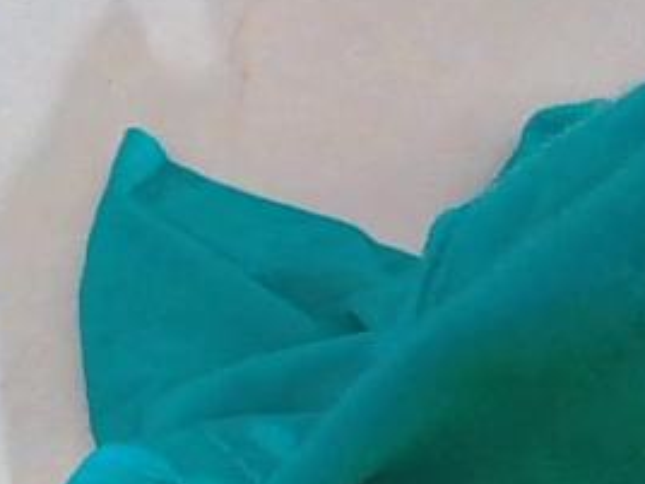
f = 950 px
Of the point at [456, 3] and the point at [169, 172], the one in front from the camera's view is the point at [169, 172].
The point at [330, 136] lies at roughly 36.0 cm from the camera.
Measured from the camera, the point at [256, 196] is 34.4 cm away.
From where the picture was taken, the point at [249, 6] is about 37.9 cm away.
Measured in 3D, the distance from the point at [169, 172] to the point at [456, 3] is 13.9 cm.
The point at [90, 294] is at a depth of 31.2 cm.
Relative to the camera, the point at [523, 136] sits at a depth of 35.4 cm.
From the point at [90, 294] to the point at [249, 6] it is 13.6 cm.
